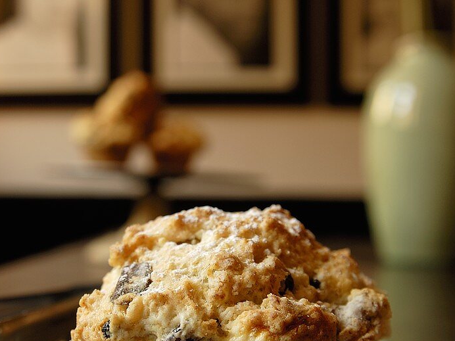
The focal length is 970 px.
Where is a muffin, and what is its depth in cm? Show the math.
Pixel: (234, 326)
Endpoints: (84, 296), (388, 333)
Apparent size = sqrt((388 - 84)^2 + (333 - 296)^2) = 306 px
True size: about 9.1 cm
Distance = focal length * true size / apparent size = 970 * 9.1 / 306 = 28.8 cm
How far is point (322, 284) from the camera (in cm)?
30.7
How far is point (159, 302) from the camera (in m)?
0.282
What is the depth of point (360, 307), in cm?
29.3
